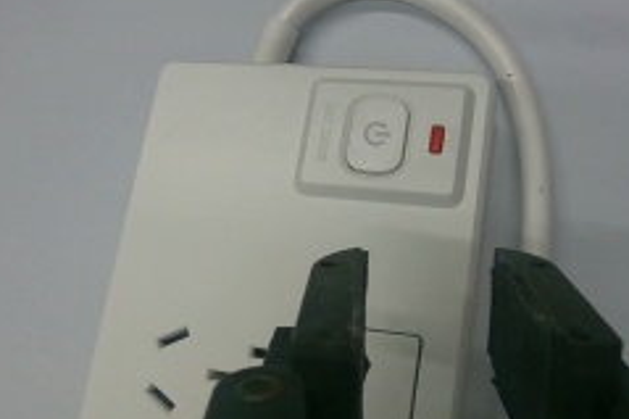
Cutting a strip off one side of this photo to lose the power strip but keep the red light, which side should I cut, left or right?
left
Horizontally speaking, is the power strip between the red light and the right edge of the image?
no
